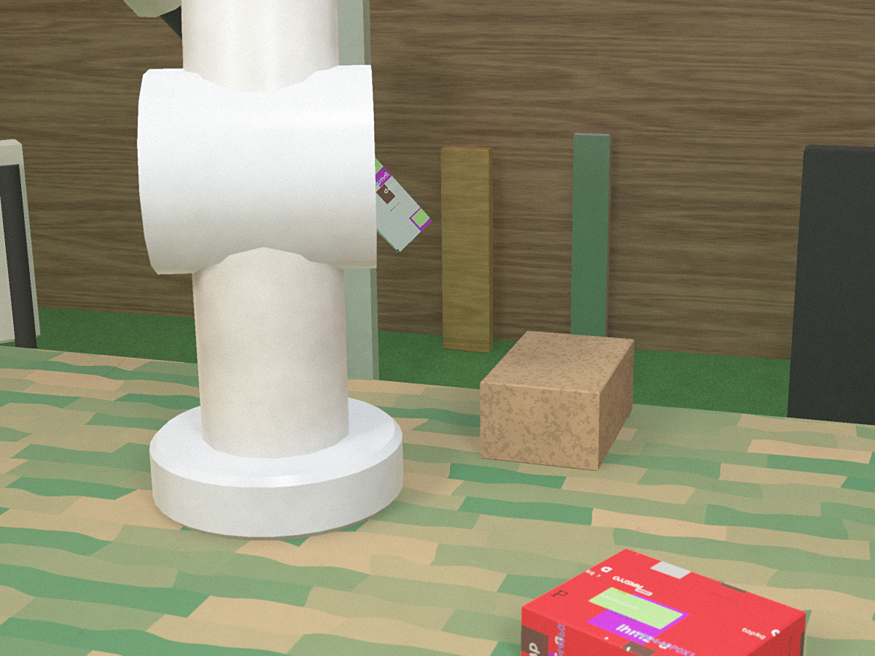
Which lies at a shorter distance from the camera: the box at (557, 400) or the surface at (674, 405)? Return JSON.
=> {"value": "box at (557, 400)"}
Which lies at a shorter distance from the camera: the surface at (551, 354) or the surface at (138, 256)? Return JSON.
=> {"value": "surface at (551, 354)"}
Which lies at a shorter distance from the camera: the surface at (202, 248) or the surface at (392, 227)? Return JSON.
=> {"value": "surface at (202, 248)"}
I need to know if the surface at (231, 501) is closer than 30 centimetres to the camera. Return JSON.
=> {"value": false}
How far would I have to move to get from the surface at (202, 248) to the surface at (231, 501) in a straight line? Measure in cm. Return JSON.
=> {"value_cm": 12.8}
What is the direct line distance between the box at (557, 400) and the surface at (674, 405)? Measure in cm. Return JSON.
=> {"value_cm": 257.0}
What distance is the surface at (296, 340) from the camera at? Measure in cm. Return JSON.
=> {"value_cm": 71.7}
